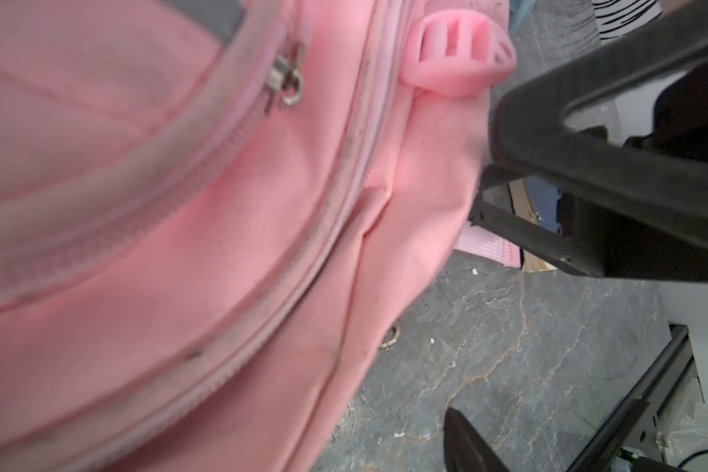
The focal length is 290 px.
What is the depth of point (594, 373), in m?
0.261
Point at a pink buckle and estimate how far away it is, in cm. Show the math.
Location: (459, 50)
Endpoints: (407, 36), (513, 70)
Apparent size = √((513 − 407)² + (70 − 36)²) = 111 px
Physical size ≈ 3.9 cm
Distance from the camera = focal length × physical size / apparent size = 290 × 3.9 / 111 = 10.2 cm
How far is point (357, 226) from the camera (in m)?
0.100
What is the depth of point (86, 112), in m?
0.060
